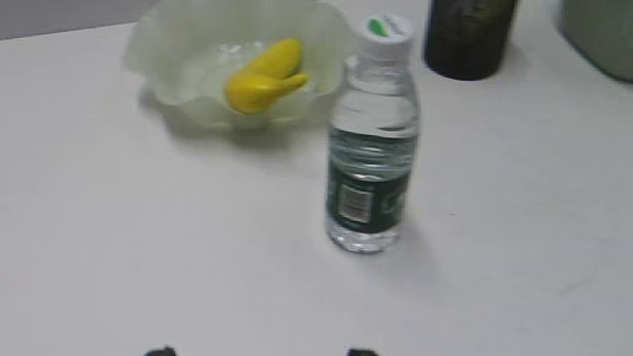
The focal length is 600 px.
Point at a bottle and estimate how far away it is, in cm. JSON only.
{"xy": [371, 156], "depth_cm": 38.5}
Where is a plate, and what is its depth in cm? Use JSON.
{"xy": [173, 44], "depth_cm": 61.0}
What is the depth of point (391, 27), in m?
0.343
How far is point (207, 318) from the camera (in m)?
0.422
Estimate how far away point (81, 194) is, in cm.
50.9
